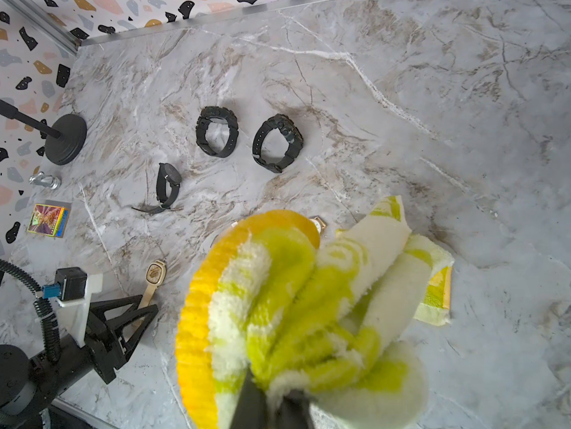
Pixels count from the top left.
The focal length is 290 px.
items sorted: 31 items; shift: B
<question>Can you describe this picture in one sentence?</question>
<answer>A gripper holds a bunched-up yellow-green and white cloth with a yellow edge over a grey marble-patterned surface, with several watches, a small colourful packet and a black robot arm nearby.</answer>
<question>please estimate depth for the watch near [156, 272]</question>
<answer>18.6 inches</answer>
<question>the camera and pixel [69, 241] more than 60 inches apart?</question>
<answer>no</answer>
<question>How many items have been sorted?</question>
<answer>31 items have been sorted.</answer>
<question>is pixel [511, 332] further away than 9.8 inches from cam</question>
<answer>yes</answer>
